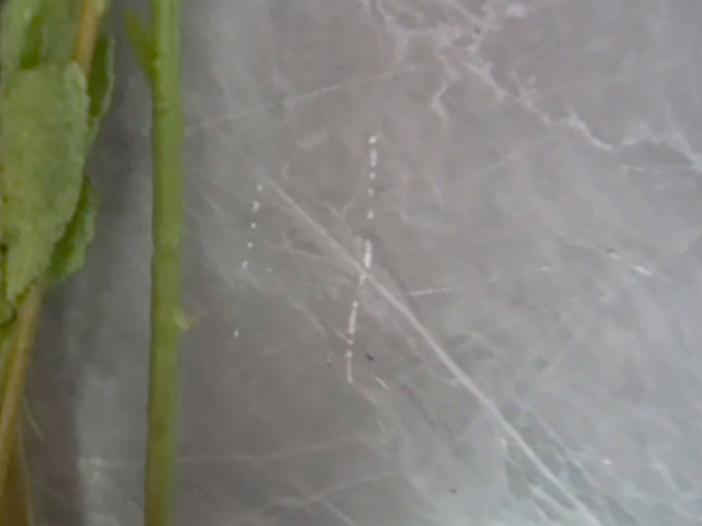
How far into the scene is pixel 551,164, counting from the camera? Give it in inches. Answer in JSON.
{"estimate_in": 4.8}
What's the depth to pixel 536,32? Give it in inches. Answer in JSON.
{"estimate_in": 4.8}
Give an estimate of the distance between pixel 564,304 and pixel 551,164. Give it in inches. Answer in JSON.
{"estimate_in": 0.9}
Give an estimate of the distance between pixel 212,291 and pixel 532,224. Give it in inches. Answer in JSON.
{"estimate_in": 2.2}
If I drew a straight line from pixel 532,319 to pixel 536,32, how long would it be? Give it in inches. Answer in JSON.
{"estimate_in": 1.8}
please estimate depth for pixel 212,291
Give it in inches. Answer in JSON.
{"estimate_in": 4.5}
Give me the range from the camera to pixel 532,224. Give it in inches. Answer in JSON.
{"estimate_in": 4.8}
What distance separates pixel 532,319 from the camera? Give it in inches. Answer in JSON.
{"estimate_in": 4.9}
